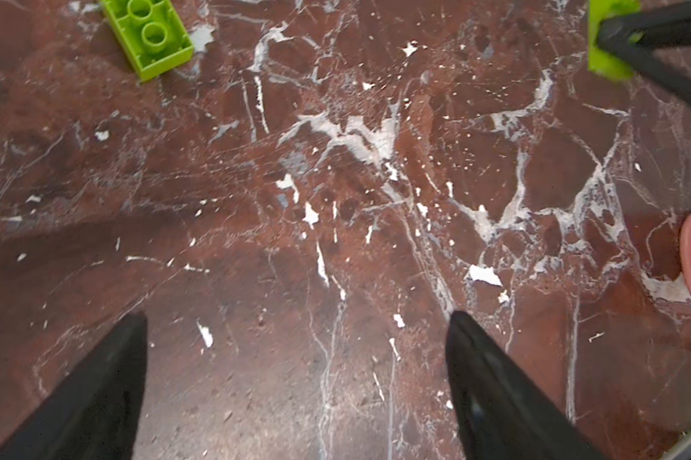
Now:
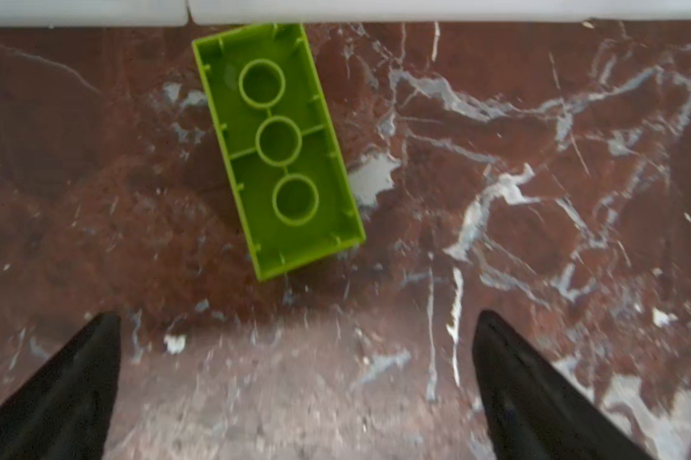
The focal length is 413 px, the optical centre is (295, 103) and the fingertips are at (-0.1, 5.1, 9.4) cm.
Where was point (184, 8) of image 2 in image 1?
out of view
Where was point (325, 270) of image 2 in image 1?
[183, 86]
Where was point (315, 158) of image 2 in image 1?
[161, 14]
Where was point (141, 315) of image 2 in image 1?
[78, 123]
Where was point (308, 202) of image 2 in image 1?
[162, 35]
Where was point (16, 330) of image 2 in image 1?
[1, 142]
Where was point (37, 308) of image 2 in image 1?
[13, 128]
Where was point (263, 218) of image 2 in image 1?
[138, 44]
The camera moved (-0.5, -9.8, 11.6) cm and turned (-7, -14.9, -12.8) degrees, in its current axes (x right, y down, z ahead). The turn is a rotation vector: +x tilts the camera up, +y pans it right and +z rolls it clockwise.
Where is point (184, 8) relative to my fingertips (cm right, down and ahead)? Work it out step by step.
Match in image 1: out of view, so can't triangulate
Depth ≈ 10.6 cm
Right of the camera = (x - centre x) × depth / focal length = (184 - 295) × 10.6 / 413 = -2.8 cm
Down from the camera = (y - centre y) × depth / focal length = (8 - 103) × 10.6 / 413 = -2.4 cm
From the fingertips = (right, down, depth) - fingertips = (-2.8, -2.4, 10.6) - (-0.1, 5.1, 9.4) = (-2.7, -7.5, 1.2) cm
Would closing now pinch that exact spot? no
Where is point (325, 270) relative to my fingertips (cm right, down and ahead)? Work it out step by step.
Match in image 1: (183, 86)
Lens distortion: small
Corrected for the turn = (183, 86) rotated by (7, 14.9, 12.8) degrees = (303, 24)
Shift in y = 24 - 270 = -246 px
Pixels from centre = 24 - 103 = -79 px
Depth = (focal length × move down - pixels from centre × move ahead) / shift = (413 × (-9.8) - (-79) × 11.6) / (-246) = (-4047.4 - (-916.4)) / (-246) = -3131 / (-246) = 12.7 cm
Right of the camera ≈ 0.9 cm
Down from the camera ≈ 4.8 cm
From the fingertips = (right, down, depth) - fingertips = (0.9, 4.8, 12.7) - (-0.1, 5.1, 9.4) = (1.0, -0.3, 3.3) cm
Would closing now pinch that exact spot? no
